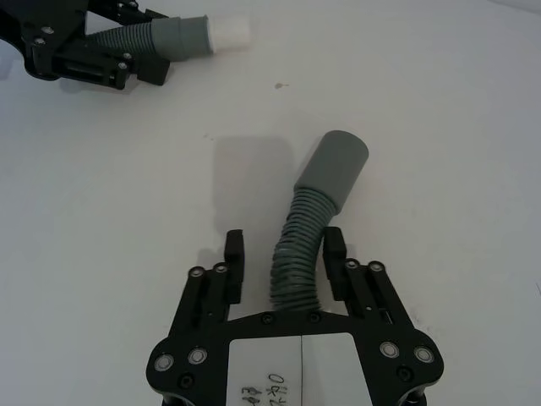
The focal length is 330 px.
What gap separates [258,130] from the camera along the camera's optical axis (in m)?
0.206

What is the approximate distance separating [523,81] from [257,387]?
9.92 inches

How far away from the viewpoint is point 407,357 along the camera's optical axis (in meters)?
0.103

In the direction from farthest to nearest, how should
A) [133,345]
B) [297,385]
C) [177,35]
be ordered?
[177,35] → [133,345] → [297,385]

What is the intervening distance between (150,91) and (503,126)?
8.96 inches

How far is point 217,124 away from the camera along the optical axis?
0.208 m

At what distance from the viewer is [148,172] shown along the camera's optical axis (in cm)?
19.5

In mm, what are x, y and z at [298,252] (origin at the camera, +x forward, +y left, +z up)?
(158, -13, -24)

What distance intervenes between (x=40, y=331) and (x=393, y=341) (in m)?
0.166

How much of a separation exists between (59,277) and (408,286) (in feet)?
0.596

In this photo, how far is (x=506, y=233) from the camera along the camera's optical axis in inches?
7.09

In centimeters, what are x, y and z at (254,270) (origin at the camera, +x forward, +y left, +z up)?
(17.3, 0.9, -3.5)

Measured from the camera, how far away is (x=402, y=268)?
17.3cm

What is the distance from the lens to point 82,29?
18.9cm

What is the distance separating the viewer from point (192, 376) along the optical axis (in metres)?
0.100

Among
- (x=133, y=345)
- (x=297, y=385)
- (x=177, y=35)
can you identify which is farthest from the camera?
(x=177, y=35)

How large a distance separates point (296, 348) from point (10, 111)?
0.232 metres

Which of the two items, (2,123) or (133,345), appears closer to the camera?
(133,345)

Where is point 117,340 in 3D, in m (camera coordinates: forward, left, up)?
(0.162, 0.076, -0.067)

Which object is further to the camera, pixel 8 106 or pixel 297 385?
pixel 8 106

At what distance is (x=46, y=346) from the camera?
16.1 cm

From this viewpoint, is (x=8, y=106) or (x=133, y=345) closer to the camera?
(x=133, y=345)

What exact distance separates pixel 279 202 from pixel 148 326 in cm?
9.3
